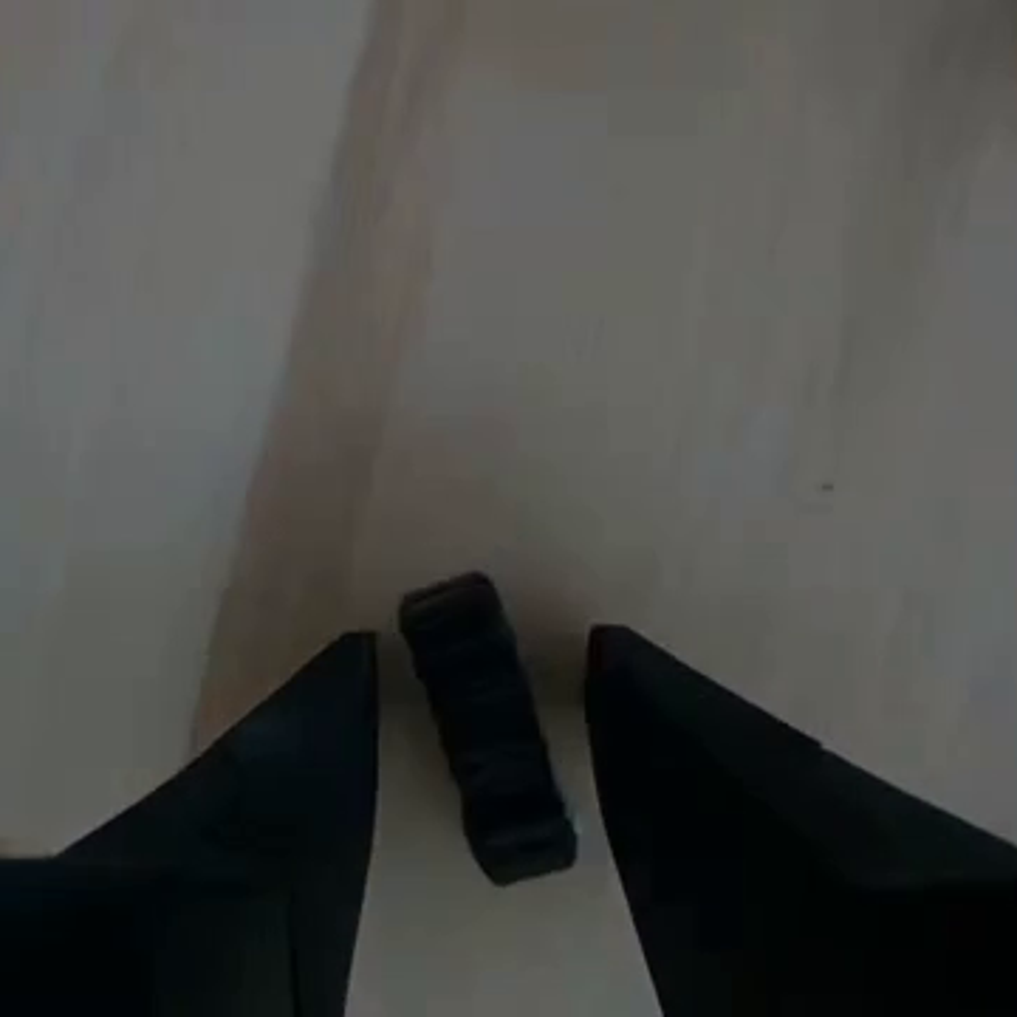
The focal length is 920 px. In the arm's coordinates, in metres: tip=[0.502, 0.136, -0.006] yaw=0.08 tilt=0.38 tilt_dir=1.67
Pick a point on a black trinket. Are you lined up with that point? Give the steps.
Black trinket: at (487, 733)
Where the gripper would land: (476, 669)
Offset right in the picture ≈ 0.001 m
Offset up in the picture ≈ -0.006 m
Picture right, in the arm's axes = (cos(yaw), sin(yaw)) = (cos(0.08), sin(0.08)) = (0.997, 0.080)
Picture up, in the arm's axes = (-sin(yaw), cos(yaw)) = (-0.080, 0.997)
Move = offset right · picture right + offset up · picture up = 0.001 · (0.997, 0.080) + (-0.006) · (-0.080, 0.997) = (0.001, -0.006) m
Goal = tip + move = (0.502, 0.136) + (0.001, -0.006) = (0.503, 0.130) m
Distance to move = √(0.001² + (-0.006)²) = 0.006 m
Lined up (within 0.02 m)? 0.006 < 0.02, so yes
